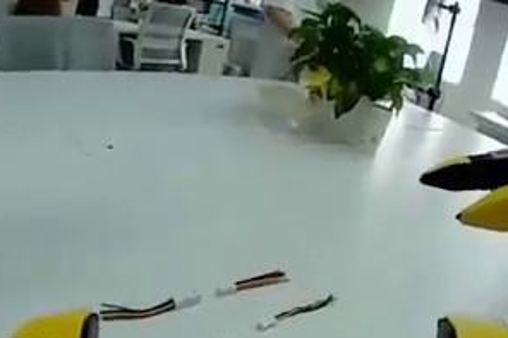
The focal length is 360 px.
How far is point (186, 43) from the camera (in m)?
3.463
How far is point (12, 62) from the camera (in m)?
1.000
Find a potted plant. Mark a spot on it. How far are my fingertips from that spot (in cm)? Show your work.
Where the fingertips would meet: pixel (269, 290), depth ≈ 12.4 cm
Potted plant: pixel (356, 69), depth ≈ 81.3 cm
Forward = object depth - fingertip depth = 81.3 - 12.4 = 68.9 cm
Right of the fingertips ≈ 18.8 cm
Down from the fingertips ≈ -23.9 cm
Total distance = sqrt(forward^2 + right^2 + down^2) = sqrt(68.9^2 + 18.8^2 + (-23.9)^2) = 75.3 cm
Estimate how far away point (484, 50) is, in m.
4.662
